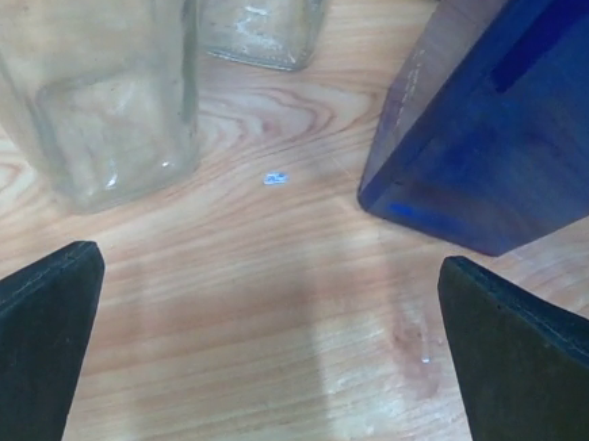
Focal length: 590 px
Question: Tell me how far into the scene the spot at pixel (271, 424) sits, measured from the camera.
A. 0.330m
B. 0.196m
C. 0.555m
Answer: B

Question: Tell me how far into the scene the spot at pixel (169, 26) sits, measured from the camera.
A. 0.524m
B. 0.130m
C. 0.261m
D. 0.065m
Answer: B

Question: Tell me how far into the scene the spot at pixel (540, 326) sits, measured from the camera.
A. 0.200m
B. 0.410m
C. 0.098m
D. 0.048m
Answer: C

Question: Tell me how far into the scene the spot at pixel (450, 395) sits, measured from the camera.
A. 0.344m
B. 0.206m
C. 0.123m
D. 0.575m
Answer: B

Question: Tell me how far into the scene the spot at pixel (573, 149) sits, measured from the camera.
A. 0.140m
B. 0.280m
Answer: A

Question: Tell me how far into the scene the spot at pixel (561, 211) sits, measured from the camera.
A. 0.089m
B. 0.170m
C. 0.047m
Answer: B

